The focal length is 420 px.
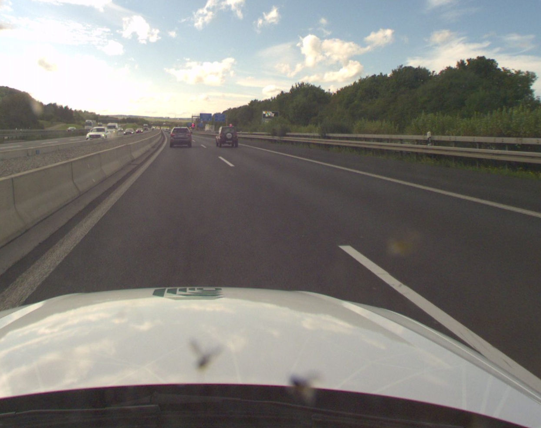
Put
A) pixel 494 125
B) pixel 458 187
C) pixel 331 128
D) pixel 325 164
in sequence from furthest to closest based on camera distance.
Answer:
pixel 331 128
pixel 325 164
pixel 494 125
pixel 458 187

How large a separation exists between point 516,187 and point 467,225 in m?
5.25

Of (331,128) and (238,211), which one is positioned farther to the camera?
(331,128)

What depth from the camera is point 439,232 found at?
685 cm

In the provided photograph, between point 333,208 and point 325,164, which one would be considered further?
point 325,164

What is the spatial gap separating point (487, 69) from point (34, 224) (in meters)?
71.1

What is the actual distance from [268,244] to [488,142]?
1307 cm

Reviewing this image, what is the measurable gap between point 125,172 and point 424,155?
13427mm

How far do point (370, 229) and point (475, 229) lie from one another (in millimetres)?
1450

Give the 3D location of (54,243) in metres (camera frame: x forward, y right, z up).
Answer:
(5.44, -2.92, -0.43)

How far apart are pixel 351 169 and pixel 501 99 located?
181ft

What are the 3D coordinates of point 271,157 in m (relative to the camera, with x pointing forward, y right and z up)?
(21.86, -0.08, 2.81)

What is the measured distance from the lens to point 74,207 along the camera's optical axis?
26.9 ft

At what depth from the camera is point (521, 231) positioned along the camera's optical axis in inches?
276

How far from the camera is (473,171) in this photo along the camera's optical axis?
50.0ft

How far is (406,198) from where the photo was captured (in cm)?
980

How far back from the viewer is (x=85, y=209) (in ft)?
25.2

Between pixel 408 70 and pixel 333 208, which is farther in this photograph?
pixel 408 70

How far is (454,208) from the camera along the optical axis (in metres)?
8.70

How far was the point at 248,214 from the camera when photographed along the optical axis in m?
7.69

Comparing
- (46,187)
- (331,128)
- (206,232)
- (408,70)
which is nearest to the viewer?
(206,232)

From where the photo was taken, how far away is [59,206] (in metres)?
7.81

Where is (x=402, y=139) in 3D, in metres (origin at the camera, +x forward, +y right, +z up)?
(21.49, 5.99, 3.56)
